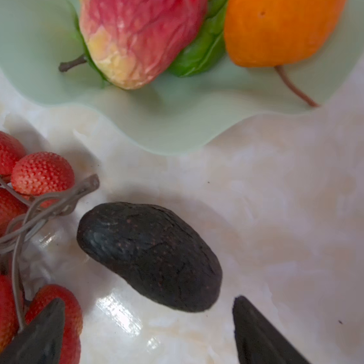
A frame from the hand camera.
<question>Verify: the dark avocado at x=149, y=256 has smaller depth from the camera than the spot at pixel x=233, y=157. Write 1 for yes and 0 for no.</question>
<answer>1</answer>
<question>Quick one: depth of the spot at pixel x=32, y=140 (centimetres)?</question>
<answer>15.2 cm</answer>
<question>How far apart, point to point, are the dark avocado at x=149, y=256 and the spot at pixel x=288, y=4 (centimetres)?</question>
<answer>11.8 cm</answer>
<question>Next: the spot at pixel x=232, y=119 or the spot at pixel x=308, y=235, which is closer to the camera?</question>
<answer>the spot at pixel x=232, y=119</answer>
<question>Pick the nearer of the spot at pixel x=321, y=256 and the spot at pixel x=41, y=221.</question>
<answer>the spot at pixel x=41, y=221</answer>
